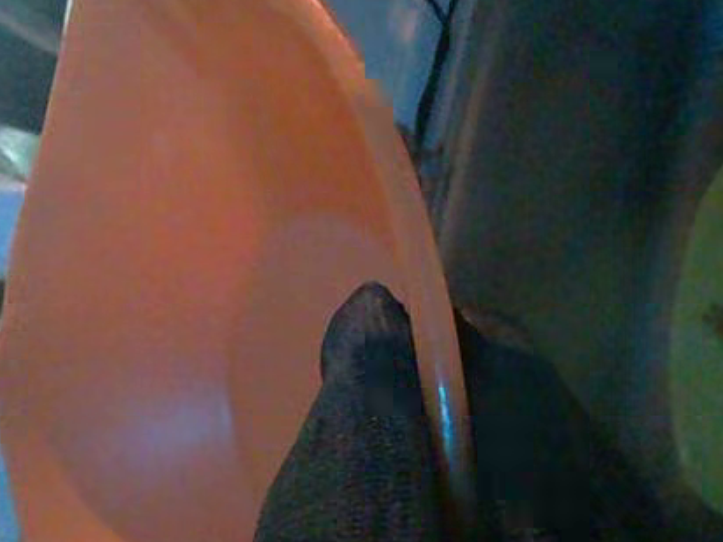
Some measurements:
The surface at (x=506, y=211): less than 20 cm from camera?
No
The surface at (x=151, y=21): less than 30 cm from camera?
Yes
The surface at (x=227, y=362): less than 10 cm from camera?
No
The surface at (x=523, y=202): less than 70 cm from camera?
Yes
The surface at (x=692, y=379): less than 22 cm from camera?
No
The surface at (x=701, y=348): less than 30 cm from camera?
No
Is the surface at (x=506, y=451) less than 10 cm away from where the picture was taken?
Yes
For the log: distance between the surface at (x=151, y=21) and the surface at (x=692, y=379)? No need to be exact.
38 cm
